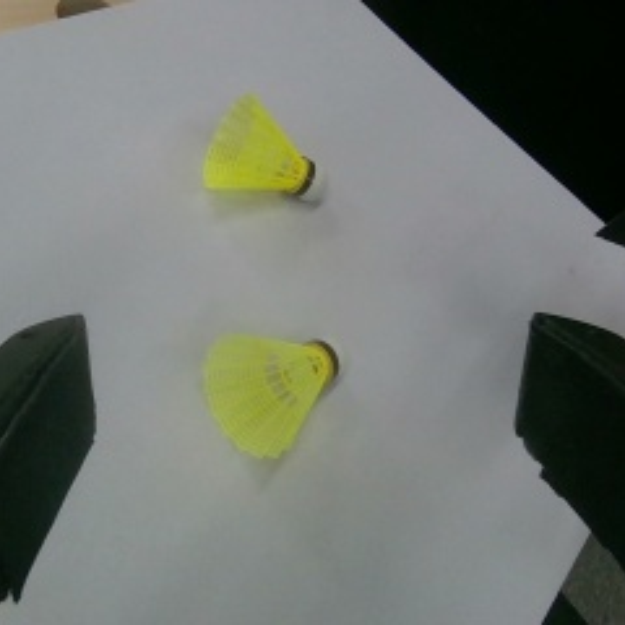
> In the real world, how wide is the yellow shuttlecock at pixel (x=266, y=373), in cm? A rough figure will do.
6
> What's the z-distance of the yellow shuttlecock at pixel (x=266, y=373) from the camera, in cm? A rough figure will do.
29
